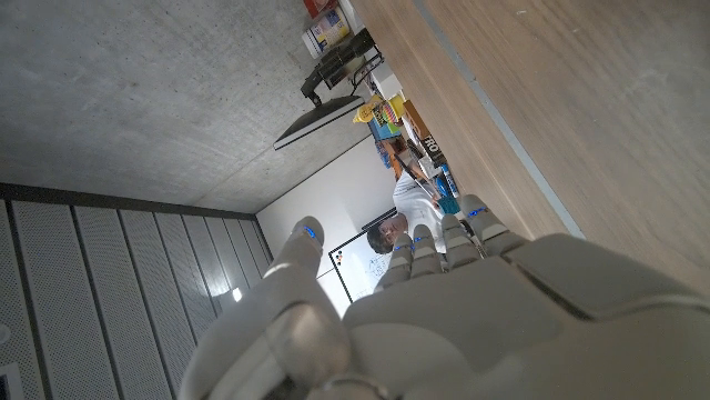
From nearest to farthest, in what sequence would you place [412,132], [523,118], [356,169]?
[523,118] → [412,132] → [356,169]

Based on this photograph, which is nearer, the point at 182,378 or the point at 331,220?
the point at 182,378

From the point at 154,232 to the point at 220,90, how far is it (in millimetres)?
975

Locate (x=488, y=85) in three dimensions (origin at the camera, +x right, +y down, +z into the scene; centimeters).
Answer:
(13.2, -11.6, 24.4)

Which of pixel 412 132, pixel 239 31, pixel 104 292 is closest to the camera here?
pixel 412 132

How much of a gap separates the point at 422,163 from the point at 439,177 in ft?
0.243

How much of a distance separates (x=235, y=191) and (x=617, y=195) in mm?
2265

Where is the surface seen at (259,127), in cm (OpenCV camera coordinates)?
(-62.9, -50.5, 159.0)

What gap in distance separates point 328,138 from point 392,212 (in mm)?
804

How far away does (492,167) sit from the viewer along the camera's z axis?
0.334 meters

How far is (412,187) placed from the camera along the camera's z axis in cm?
165.4

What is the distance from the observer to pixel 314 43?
1.148 m

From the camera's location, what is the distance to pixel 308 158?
2238 mm

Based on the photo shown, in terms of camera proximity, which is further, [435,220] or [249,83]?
[435,220]

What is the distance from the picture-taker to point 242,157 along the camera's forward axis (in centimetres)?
175.6

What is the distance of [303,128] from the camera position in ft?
2.961

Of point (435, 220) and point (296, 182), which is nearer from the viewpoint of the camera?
point (435, 220)

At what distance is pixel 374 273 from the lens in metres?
2.032

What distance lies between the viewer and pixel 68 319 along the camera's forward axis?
3.399 ft

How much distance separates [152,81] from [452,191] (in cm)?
127.0

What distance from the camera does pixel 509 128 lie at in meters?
0.248

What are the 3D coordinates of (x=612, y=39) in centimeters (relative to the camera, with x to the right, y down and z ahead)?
(12.9, -8.0, 12.4)

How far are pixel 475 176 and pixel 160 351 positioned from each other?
1.656 metres
